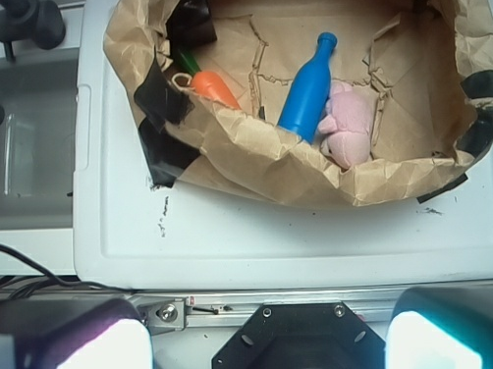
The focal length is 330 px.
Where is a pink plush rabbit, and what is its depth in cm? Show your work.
Location: (348, 124)
Edge pixels: (319, 123), (371, 127)
Size in pixels = sqrt((371 - 319)**2 + (127 - 123)**2) = 52 px
Actual size ~ 4.3 cm
Distance from the camera = focal length * actual size / size in pixels = 330 * 4.3 / 52 = 27.3 cm
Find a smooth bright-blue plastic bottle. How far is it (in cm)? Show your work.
Location: (306, 99)
Edge pixels: (295, 79), (328, 90)
Size in pixels = sqrt((328 - 295)**2 + (90 - 79)**2) = 35 px
Actual size ~ 3.0 cm
Distance from the camera = focal length * actual size / size in pixels = 330 * 3.0 / 35 = 28.3 cm
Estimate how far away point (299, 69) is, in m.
0.296
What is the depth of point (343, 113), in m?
0.265
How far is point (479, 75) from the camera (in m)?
0.190
